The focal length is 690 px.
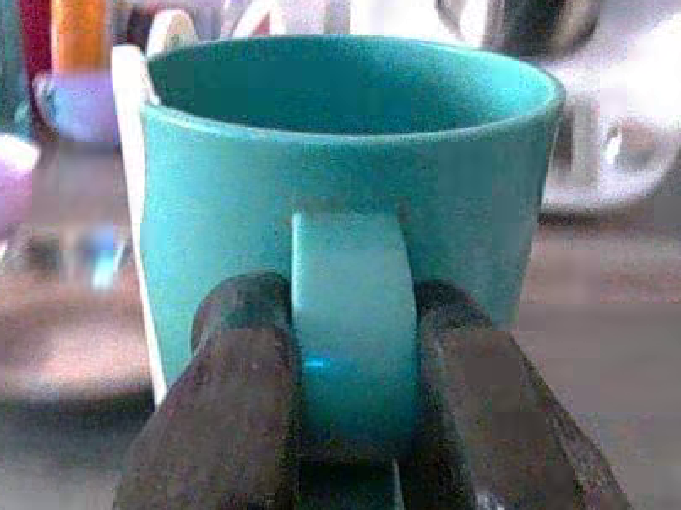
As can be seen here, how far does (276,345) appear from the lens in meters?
0.072

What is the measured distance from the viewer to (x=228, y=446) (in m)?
0.061

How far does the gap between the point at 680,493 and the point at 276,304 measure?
27.8 cm

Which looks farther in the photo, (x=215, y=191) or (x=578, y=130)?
(x=578, y=130)

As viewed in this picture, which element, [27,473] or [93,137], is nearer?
[27,473]

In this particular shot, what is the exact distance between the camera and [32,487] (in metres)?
0.254

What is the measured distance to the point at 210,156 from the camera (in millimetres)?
94

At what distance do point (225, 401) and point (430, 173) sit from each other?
4.5 cm

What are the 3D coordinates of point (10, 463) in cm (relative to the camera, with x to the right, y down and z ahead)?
(-13.2, 8.4, 26.4)

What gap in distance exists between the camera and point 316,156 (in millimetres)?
90

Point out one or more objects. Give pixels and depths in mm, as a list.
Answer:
- teal mug [342,191]: 92 mm

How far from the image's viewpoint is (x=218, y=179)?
3.74 inches

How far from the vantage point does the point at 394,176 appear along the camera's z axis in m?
0.093

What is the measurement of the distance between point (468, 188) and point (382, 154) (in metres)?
0.016

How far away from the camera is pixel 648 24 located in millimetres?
662

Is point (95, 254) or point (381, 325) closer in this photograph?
point (381, 325)

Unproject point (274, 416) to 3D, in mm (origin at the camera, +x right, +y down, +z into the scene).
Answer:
(-6, 15, 64)
